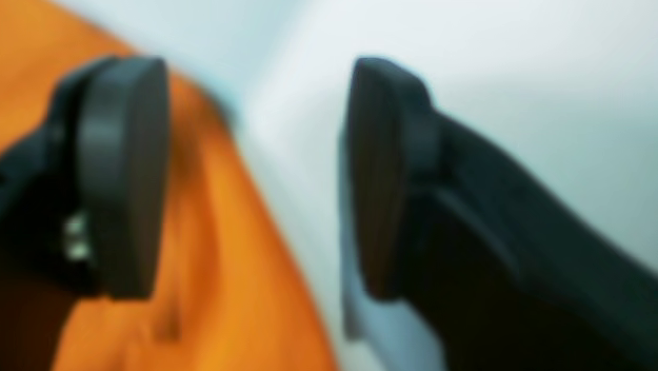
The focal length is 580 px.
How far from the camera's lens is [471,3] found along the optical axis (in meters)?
0.146

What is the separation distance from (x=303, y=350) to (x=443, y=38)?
0.278 ft

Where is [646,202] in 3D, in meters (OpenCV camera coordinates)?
(0.071, 0.003, 0.142)

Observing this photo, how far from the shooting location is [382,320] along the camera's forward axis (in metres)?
0.151

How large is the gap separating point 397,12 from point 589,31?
0.146ft

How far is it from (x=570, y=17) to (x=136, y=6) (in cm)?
11.3

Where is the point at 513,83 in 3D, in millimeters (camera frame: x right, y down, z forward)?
(44, -25, 145)

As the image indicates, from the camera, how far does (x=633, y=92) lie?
0.465 ft

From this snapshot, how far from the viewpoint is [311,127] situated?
5.92 inches

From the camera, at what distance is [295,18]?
15.0 cm

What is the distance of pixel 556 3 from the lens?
0.472 ft

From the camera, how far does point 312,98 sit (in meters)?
0.150

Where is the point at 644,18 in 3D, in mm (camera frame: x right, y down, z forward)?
(72, -39, 141)

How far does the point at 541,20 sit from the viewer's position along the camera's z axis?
144 millimetres

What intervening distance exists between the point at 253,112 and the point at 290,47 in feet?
0.065

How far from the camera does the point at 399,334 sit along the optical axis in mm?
150
